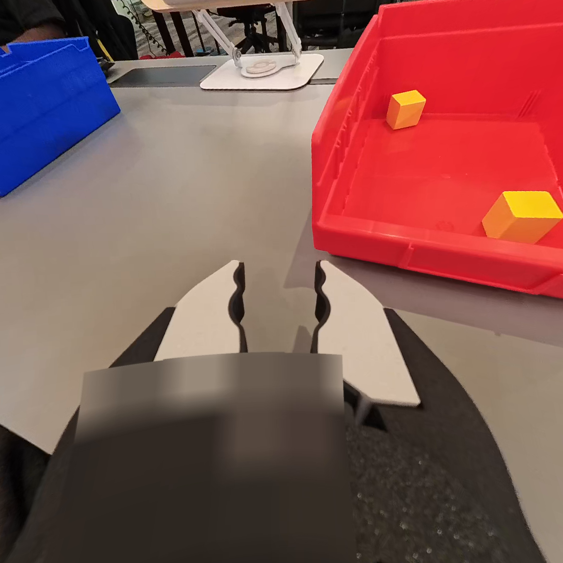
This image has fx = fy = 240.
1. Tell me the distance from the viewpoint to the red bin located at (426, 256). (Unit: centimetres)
15.1 centimetres
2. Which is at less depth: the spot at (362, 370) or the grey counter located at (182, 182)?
The spot at (362, 370)
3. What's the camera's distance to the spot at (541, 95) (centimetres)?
26.6 centimetres
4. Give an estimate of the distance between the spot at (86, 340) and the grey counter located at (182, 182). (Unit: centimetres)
21.2 centimetres
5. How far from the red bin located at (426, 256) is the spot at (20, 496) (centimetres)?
37.1 centimetres
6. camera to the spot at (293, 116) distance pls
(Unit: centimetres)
36.7 centimetres
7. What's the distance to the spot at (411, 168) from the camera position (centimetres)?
26.1 centimetres
